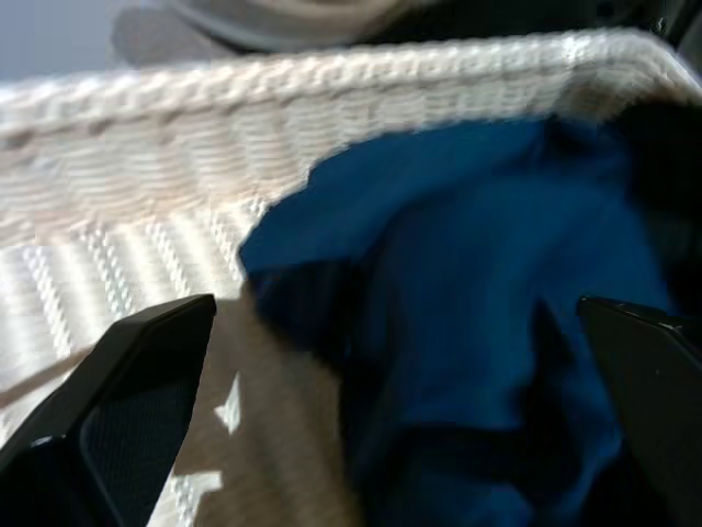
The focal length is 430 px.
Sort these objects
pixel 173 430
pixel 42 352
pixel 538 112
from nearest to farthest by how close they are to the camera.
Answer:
1. pixel 173 430
2. pixel 42 352
3. pixel 538 112

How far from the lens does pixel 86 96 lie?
0.422 feet

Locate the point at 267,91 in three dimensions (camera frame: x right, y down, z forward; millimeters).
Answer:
(-28, -62, 151)

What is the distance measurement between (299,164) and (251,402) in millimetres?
104

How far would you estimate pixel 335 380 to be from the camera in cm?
18.9

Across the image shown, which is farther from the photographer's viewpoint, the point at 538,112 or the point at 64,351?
the point at 538,112

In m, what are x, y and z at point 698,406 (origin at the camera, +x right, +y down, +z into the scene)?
(0.060, 0.024, 0.073)

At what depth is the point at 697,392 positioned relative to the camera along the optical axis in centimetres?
7.3

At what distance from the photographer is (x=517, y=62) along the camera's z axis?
186mm

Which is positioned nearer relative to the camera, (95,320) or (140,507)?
(140,507)

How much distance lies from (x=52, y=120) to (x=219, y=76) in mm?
53

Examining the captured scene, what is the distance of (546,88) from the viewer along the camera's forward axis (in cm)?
22.0

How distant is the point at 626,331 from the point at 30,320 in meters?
0.202

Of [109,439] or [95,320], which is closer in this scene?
[109,439]

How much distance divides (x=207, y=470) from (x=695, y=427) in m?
0.162

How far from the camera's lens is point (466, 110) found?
0.207 meters

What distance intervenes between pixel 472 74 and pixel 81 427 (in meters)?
0.185

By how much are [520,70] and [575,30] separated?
69 millimetres

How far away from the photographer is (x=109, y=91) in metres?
0.131

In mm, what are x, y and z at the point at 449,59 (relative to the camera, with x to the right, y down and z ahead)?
(41, -84, 172)

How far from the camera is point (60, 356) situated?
16.9 cm

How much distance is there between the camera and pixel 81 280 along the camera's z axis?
177mm

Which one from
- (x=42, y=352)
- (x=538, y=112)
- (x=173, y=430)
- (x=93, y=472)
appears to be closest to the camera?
(x=93, y=472)
